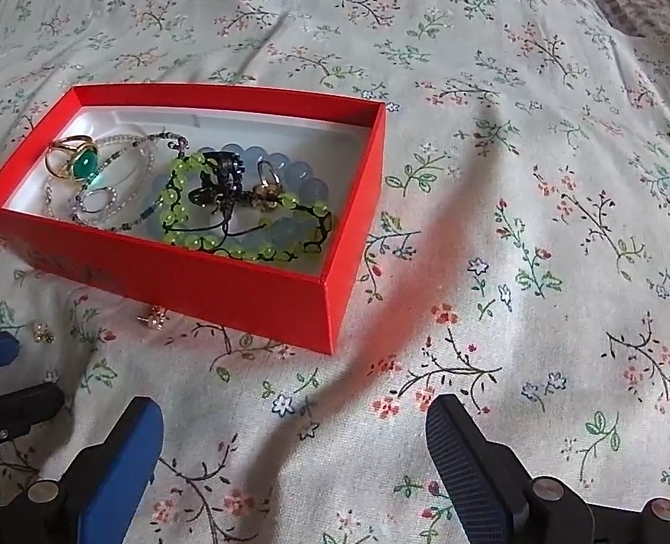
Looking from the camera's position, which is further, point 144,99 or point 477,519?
point 144,99

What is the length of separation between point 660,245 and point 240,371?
245 mm

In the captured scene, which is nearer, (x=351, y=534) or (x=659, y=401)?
(x=351, y=534)

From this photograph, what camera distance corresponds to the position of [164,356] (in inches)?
6.50

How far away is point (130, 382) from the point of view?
16.2cm

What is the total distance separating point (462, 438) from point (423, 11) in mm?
372

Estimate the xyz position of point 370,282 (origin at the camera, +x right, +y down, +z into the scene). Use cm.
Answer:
(1.6, 0.5, 19.9)

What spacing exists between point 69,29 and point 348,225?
1.551ft

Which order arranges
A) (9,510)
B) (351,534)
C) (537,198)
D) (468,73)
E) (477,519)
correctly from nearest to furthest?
(9,510) < (477,519) < (351,534) < (537,198) < (468,73)

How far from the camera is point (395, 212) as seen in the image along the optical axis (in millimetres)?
220

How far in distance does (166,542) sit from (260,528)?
0.036m

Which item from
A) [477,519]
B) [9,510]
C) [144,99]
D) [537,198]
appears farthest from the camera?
[537,198]

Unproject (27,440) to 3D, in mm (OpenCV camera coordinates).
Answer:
(-138, 76, 154)

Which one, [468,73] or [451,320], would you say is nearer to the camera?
[451,320]

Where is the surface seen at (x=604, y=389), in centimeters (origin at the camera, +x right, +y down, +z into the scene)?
(12.3, 5.1, 16.9)

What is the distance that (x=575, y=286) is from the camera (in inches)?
7.79

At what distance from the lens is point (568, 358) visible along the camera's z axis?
17.8 centimetres

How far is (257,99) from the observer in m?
0.188

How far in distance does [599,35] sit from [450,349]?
37.0cm

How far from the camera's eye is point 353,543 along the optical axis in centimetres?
13.7

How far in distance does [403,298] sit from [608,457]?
11.9 centimetres

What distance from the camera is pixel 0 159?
236 millimetres

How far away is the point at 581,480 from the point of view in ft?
0.487
